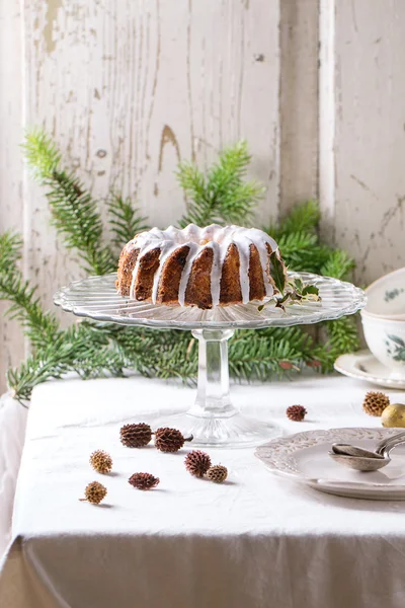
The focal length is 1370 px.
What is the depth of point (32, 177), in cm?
169.0
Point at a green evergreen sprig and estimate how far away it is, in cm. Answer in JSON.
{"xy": [69, 205], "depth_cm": 167.4}
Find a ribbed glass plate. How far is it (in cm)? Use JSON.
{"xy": [218, 318], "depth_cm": 133.0}
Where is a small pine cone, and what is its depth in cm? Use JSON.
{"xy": [170, 440], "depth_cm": 128.7}
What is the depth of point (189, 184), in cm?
166.8
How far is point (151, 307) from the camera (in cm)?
135.6
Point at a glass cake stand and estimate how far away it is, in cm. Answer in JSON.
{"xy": [212, 346], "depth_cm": 137.6}
